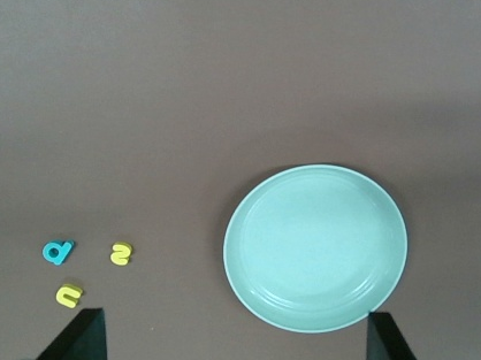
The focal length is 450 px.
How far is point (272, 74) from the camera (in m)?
0.45
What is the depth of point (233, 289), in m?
0.51
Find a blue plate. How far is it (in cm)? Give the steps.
Position in the image: (317, 240)
Edges: (224, 248), (406, 248)
Size in the image = 406 − 224 = 182 px
True size ≈ 19.6 cm
Distance = focal length × true size / size in the image = 450 × 19.6 / 182 = 48.5 cm
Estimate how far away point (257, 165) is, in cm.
47.6
